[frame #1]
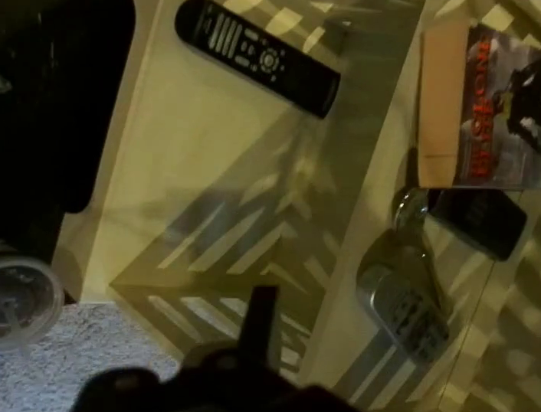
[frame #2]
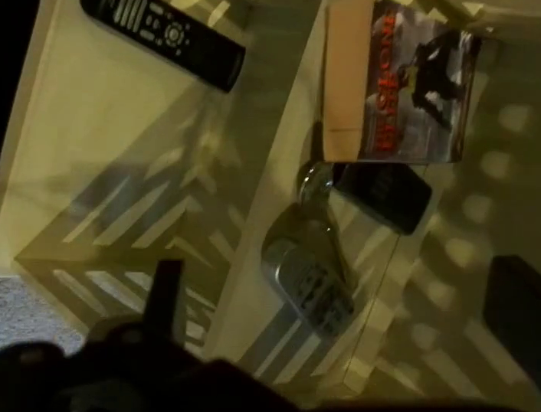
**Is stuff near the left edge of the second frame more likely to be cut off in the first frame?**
no

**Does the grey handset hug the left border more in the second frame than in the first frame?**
yes

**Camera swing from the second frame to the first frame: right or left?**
left

